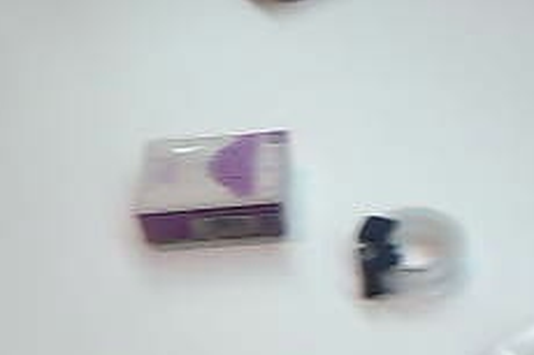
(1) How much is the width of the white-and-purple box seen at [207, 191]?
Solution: approx. 7.9 cm
